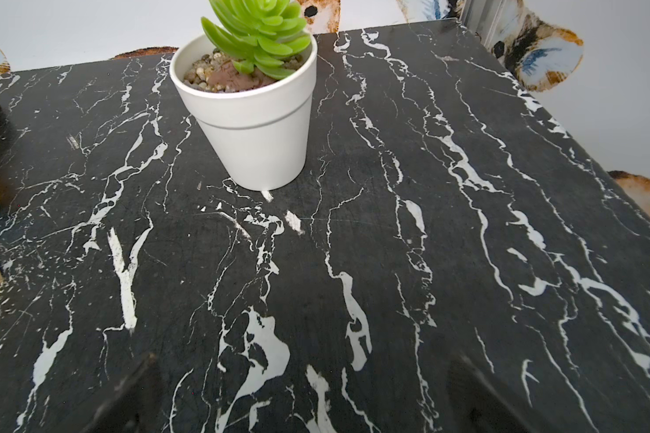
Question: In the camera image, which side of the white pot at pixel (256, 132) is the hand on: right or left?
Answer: Right.

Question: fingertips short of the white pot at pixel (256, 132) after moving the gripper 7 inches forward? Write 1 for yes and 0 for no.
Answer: 0

